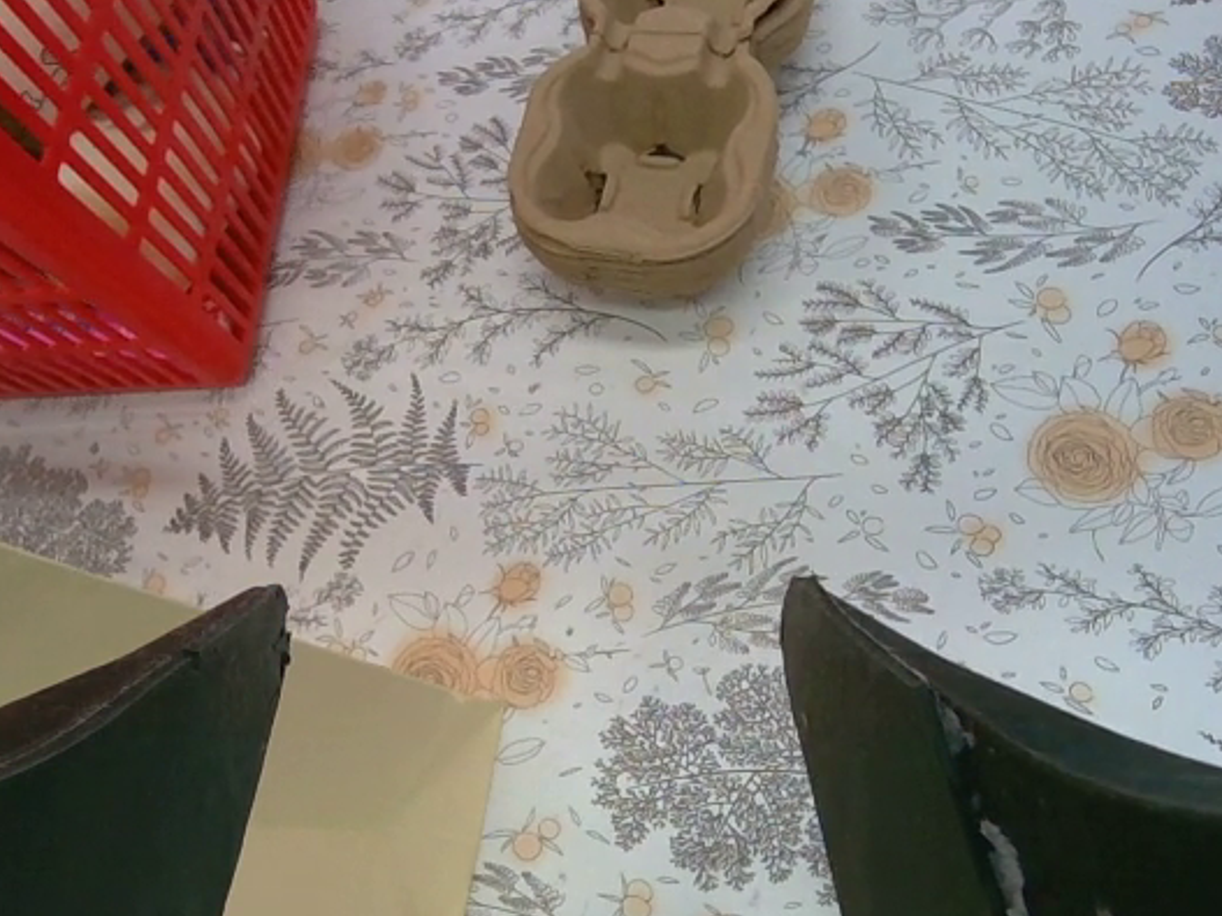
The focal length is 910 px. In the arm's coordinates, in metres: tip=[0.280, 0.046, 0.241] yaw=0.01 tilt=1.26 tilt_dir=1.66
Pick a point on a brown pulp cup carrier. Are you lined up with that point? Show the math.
Brown pulp cup carrier: pixel (645, 144)
Where the gripper would land if lowered straight down: (682, 751)
Offset right in the image ≈ 0.003 m
Offset up in the image ≈ 0.263 m
Image right, in the arm's axes = (cos(yaw), sin(yaw)) = (cos(0.01), sin(0.01)) = (1.000, 0.010)
Image up, in the arm's axes = (-sin(yaw), cos(yaw)) = (-0.010, 1.000)
Move = offset right · image right + offset up · image up = 0.003 · (1.000, 0.010) + 0.263 · (-0.010, 1.000) = (0.000, 0.263) m
New position = tip + move = (0.280, 0.046) + (0.000, 0.263) = (0.280, 0.309) m
Length of the move = √(0.000² + 0.263²) = 0.263 m
Lined up (within 0.02 m)? 0.263 ≥ 0.02, so no
